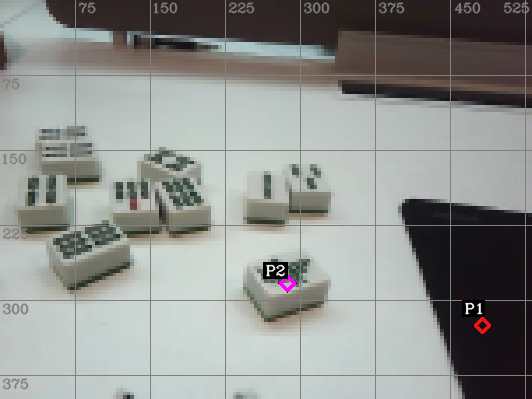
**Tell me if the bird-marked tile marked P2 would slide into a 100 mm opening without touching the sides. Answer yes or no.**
yes

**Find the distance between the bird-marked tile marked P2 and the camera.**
Roughly 264 mm.

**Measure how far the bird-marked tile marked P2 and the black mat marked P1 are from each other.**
My estimate is 123 mm.

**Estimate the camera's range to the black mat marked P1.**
Approximately 273 mm.

